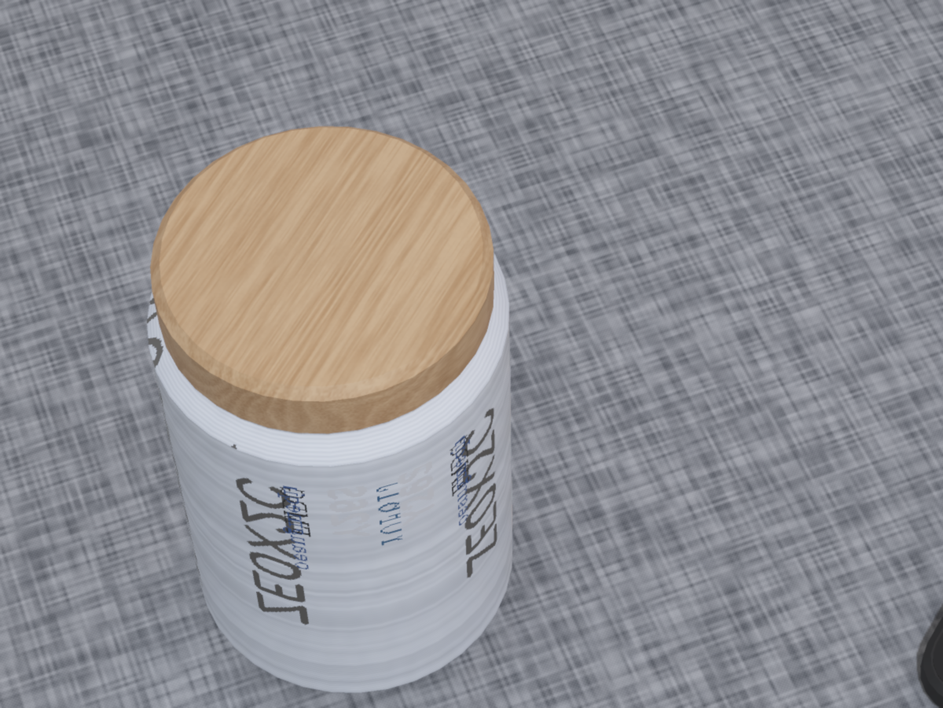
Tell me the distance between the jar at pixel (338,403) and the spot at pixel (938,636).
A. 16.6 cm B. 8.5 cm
A.
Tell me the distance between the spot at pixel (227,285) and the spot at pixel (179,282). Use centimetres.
0.9 cm
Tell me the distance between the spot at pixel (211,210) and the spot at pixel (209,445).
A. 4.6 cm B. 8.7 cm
A.
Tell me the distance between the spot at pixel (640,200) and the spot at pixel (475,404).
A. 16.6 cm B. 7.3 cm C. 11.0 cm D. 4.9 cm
A.
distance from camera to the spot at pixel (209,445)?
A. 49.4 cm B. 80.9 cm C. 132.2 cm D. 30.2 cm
A.
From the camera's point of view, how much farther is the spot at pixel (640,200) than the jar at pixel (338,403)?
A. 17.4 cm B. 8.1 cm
A.
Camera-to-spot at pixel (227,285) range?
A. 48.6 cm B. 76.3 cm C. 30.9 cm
A.
